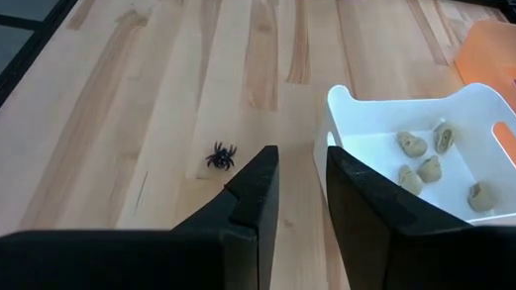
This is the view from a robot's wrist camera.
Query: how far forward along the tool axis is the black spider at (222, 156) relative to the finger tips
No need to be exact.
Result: Approx. 19 cm
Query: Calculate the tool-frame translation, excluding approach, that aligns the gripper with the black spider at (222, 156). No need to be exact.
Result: Left: 7 cm and down: 10 cm
